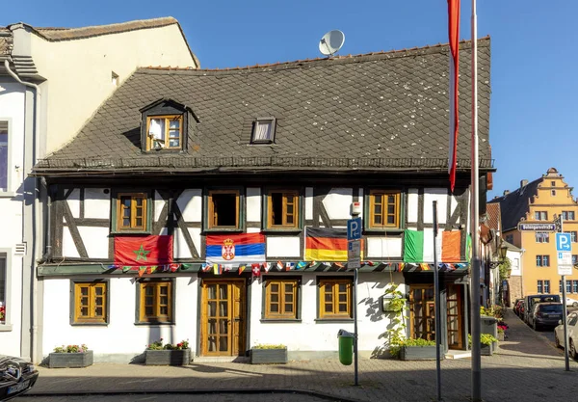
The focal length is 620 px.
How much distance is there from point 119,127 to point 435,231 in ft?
35.7

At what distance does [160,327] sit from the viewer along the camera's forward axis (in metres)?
16.0

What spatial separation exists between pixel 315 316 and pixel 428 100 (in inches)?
283

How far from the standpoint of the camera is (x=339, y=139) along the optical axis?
17.0 meters

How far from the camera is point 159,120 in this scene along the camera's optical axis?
1716 cm

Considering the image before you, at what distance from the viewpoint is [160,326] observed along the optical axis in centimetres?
1597

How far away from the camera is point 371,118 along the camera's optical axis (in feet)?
58.4

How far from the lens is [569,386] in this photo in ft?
40.9

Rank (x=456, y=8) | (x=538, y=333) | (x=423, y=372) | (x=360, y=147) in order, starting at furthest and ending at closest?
(x=538, y=333), (x=360, y=147), (x=423, y=372), (x=456, y=8)

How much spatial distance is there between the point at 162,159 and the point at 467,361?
9438 mm

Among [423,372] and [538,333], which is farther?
[538,333]

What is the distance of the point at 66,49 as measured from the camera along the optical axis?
17.4m

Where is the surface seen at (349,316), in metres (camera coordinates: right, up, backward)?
(1.57, -3.01, -16.05)

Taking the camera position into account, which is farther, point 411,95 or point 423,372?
point 411,95

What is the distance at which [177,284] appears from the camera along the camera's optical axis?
52.8ft

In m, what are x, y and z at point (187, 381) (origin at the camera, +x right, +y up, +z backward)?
(-2.18, -3.87, -13.23)

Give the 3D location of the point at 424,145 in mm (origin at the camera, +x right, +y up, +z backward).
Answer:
(3624, 1496, -16500)

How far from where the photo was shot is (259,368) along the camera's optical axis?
1483 centimetres

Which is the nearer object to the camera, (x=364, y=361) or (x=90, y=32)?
(x=364, y=361)

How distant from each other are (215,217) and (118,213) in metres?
2.54

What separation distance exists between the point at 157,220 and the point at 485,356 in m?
9.46

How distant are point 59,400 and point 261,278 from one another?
233 inches

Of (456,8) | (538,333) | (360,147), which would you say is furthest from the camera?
(538,333)
